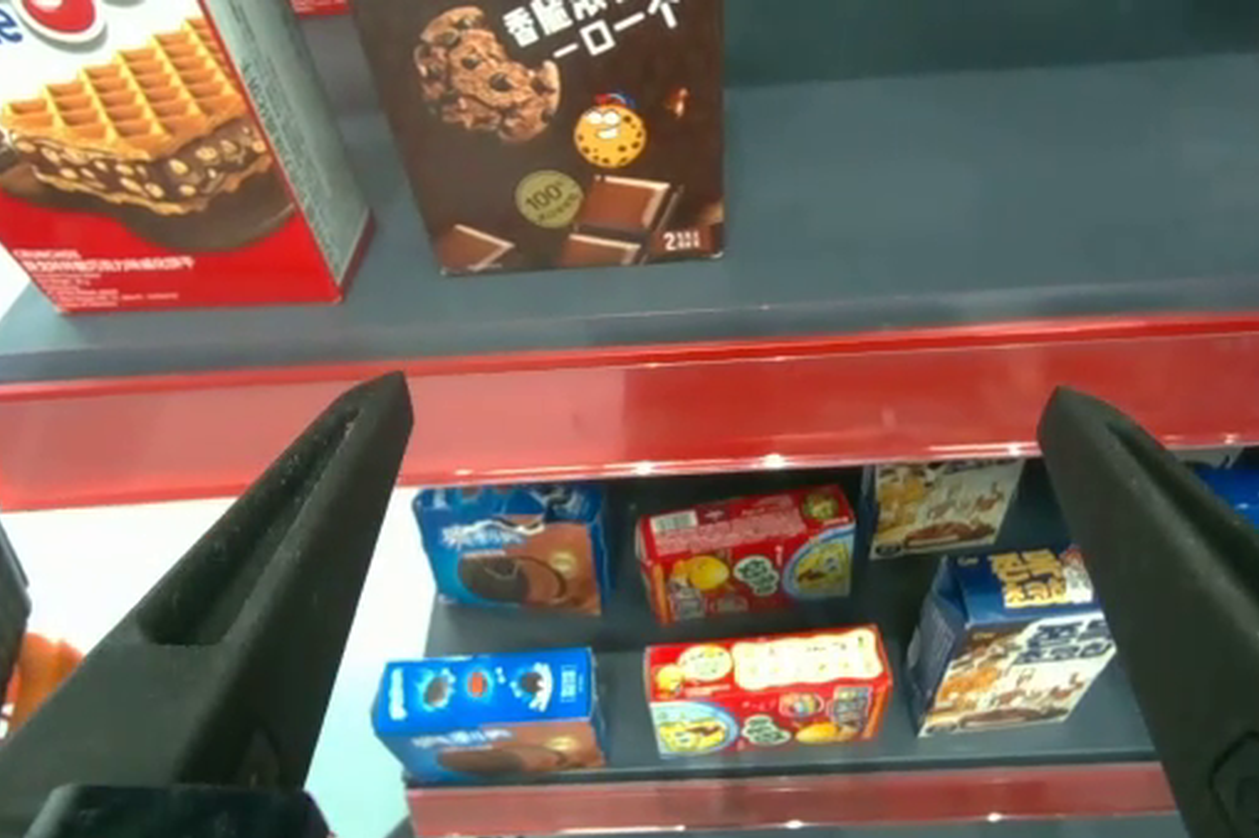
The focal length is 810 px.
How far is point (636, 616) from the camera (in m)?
0.567
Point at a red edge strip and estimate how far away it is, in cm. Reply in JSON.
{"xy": [1109, 789], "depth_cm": 49.7}
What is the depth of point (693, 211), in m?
0.226
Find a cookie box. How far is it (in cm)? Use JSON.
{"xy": [488, 718], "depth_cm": 45.1}
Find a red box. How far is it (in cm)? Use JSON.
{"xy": [768, 690], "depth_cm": 45.9}
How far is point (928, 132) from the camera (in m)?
0.277
